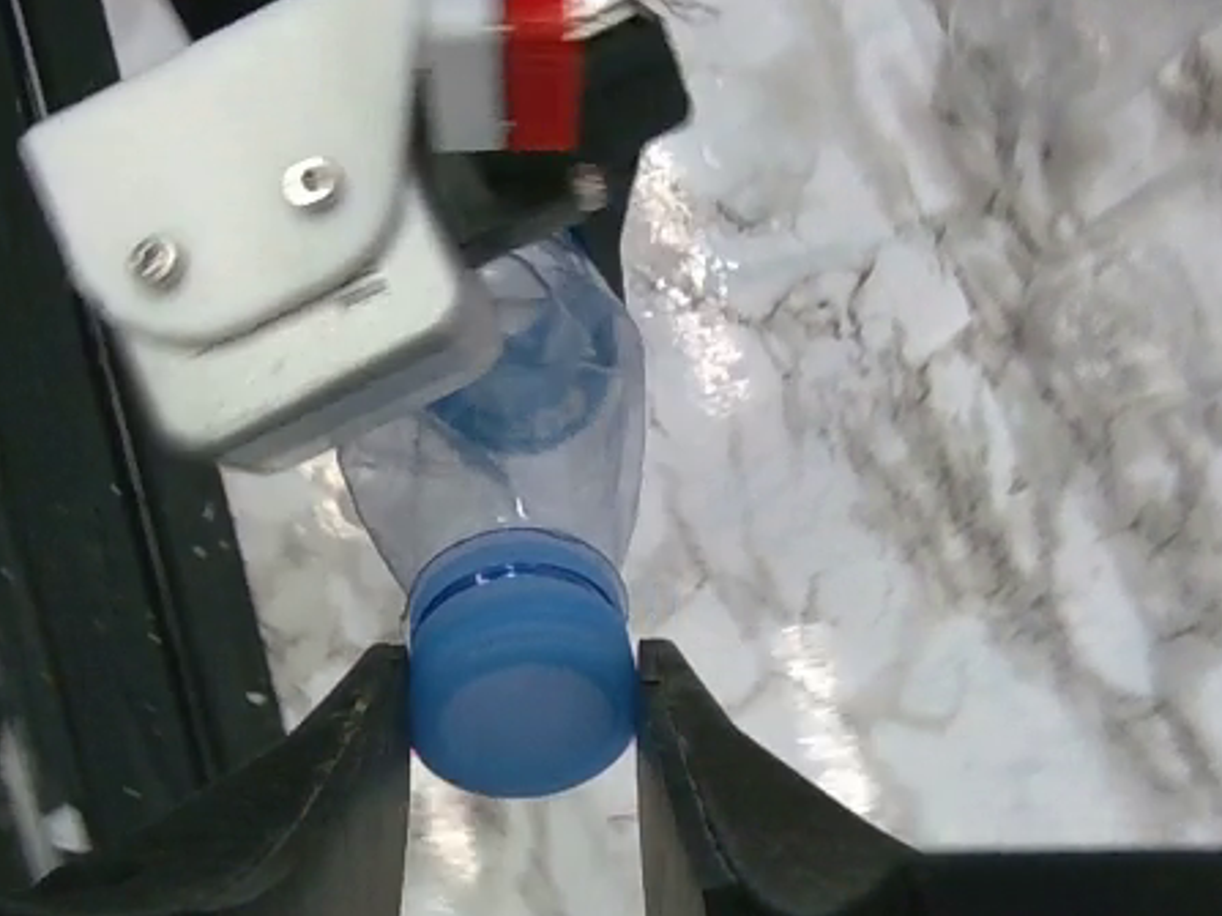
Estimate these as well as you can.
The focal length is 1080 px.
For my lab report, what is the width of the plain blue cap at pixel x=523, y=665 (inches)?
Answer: Just about 1.1 in.
